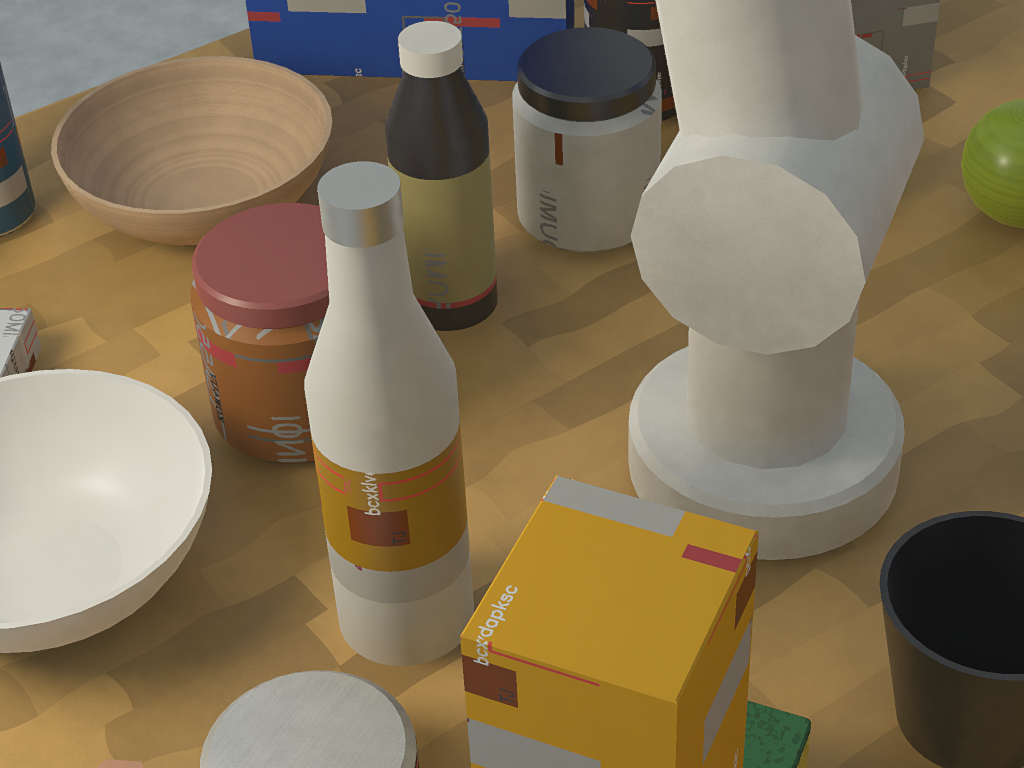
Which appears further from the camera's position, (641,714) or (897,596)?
(897,596)

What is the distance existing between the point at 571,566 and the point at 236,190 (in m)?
0.56

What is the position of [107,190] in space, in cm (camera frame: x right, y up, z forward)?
(-22.8, 10.9, 107.2)

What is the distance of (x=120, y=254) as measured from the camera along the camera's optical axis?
1048 millimetres

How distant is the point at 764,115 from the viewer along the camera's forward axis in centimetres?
73.3

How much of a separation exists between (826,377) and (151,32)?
2100mm

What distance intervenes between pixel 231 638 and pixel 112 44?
204.1 centimetres

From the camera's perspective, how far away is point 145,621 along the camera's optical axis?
2.769ft

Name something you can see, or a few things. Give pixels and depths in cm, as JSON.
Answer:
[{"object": "jar", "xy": [585, 136], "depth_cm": 97.6}]

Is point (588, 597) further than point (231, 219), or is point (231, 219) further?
point (231, 219)

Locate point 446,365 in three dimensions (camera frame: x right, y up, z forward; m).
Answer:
(-0.025, 0.007, 0.742)

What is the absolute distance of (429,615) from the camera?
80.2 cm

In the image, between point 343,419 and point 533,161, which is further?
point 533,161

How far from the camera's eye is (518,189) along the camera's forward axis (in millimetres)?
1033

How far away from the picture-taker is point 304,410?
88.8 cm

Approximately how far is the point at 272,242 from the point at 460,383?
129 mm

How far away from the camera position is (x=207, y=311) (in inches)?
34.42

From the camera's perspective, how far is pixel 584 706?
551 mm
